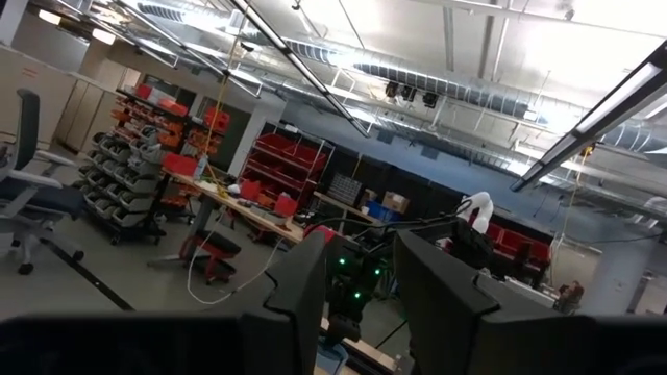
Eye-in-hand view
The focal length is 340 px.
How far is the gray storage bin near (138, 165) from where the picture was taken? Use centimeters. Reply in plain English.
Estimated at 286.5 centimeters.
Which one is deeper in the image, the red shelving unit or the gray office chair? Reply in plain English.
The red shelving unit is further away.
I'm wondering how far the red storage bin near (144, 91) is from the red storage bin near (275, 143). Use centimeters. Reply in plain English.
211.4 centimeters or so.
